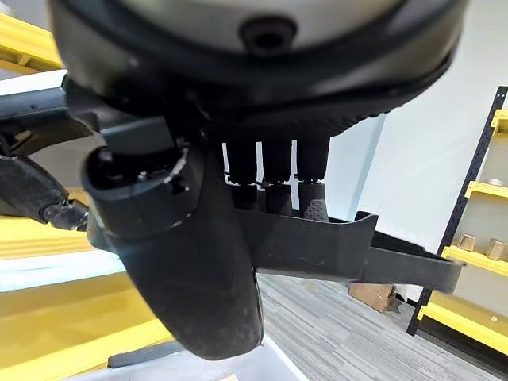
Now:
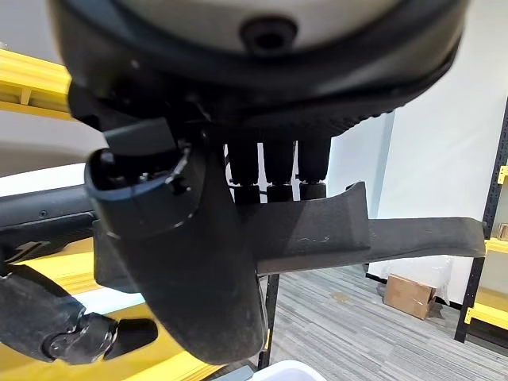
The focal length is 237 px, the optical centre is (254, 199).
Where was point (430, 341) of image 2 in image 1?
[384, 332]
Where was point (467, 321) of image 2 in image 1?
[419, 318]
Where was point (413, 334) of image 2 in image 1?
[369, 324]
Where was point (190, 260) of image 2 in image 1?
on the gripper
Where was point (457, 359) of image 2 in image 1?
[405, 349]
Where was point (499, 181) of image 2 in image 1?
[466, 195]
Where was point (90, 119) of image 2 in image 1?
on the gripper
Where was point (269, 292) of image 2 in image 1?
hidden
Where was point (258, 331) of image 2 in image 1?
on the gripper
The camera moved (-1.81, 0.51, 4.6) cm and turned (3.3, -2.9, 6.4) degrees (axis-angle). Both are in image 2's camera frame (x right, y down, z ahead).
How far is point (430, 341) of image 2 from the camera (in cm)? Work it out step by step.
Same point in image 1: (384, 332)
Lens distortion: small
Without the rotation = (384, 332) rotated by (-3.3, 2.9, -6.4) degrees = (421, 338)
Parallax in x = 421 - 430 = -9 px, too small to triangulate
Estimated depth ~ 114.8 cm
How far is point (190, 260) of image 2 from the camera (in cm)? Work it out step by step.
Same point in image 1: it moves with the camera, so can't triangulate
Estimated depth ~ 7.0 cm
